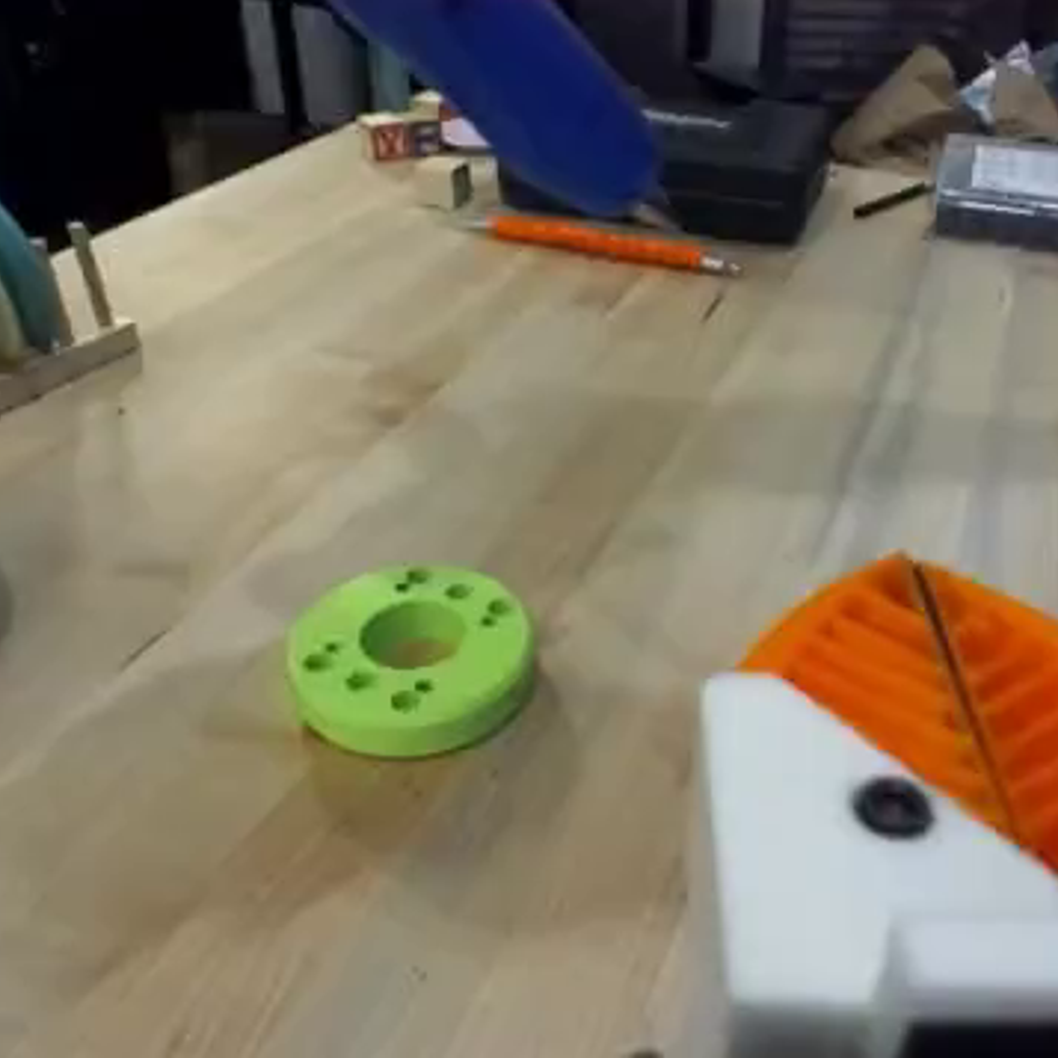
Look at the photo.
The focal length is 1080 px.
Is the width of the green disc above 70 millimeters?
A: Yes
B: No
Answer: A
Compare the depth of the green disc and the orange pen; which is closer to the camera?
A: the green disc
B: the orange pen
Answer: A
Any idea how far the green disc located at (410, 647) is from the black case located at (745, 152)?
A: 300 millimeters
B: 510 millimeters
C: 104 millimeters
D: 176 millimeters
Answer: B
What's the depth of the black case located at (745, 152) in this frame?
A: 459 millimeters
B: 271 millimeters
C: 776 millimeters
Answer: C
